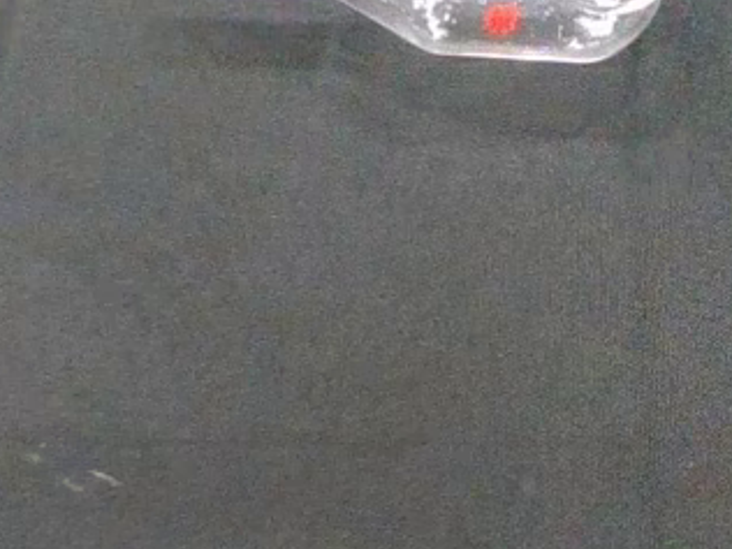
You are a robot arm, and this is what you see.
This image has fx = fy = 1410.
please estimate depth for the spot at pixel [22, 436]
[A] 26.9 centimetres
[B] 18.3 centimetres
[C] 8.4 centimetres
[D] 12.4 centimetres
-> [A]
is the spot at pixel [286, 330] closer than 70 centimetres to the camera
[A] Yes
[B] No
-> [A]
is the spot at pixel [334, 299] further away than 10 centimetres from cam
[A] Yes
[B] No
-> [A]
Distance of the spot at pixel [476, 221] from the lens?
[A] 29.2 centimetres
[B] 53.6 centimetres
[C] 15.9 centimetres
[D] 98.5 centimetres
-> [A]
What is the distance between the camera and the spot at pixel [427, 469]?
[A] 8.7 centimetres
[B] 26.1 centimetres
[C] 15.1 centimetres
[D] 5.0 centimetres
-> [B]
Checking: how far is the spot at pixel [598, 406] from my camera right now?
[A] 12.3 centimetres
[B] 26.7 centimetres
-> [B]
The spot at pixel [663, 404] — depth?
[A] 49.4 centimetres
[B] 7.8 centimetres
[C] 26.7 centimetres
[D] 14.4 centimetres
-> [C]
